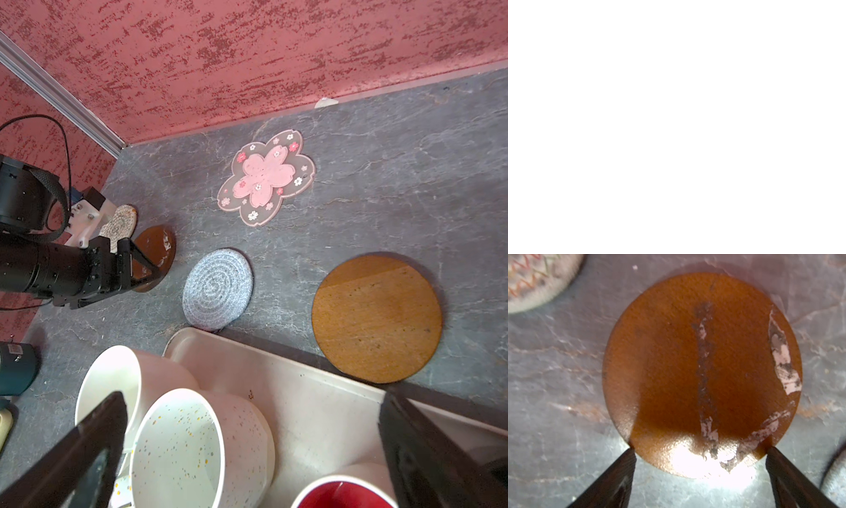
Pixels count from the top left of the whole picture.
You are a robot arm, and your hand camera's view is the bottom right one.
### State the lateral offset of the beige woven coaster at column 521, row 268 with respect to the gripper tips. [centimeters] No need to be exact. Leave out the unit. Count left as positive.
9

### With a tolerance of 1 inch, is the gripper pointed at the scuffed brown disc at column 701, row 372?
No

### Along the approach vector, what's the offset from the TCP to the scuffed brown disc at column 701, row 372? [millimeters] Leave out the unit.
12

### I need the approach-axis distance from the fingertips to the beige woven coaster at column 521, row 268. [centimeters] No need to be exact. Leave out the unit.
3

